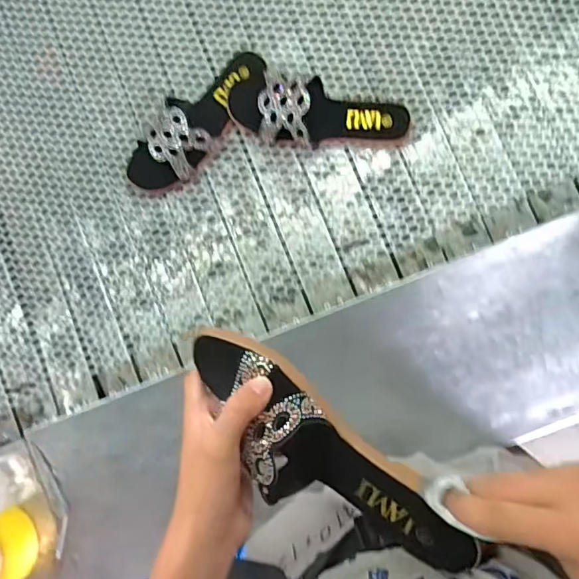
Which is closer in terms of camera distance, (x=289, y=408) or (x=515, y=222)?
(x=289, y=408)

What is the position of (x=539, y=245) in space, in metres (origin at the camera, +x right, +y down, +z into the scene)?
(0.320, -0.056, 0.635)

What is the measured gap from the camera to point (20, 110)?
29.32 inches

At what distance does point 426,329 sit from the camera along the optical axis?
644 mm

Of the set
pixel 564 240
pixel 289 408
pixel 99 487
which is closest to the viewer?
pixel 289 408

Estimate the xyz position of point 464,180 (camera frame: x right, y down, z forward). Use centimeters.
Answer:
(23.9, -14.8, 67.9)

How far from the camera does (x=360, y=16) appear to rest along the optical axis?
70.0 centimetres

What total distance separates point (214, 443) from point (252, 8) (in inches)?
24.76

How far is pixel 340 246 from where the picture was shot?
0.69 m

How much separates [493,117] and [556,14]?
16.3 cm

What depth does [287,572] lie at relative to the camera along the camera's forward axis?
41.0 centimetres

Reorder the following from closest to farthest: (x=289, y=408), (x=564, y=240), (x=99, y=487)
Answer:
(x=289, y=408) → (x=564, y=240) → (x=99, y=487)

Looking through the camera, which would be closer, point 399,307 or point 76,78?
point 399,307

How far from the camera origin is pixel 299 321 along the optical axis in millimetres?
681

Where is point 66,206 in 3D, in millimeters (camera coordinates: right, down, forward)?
(-328, -122, 730)

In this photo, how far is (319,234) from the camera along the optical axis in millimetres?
693

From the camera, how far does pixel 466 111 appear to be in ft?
2.25

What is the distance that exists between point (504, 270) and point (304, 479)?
405 millimetres

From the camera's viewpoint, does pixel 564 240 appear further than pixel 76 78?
No

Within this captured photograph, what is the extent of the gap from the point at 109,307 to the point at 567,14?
756mm

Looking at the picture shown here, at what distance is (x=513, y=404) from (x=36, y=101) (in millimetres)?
794

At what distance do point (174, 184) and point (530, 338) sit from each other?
0.53 m

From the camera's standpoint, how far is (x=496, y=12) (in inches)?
26.93
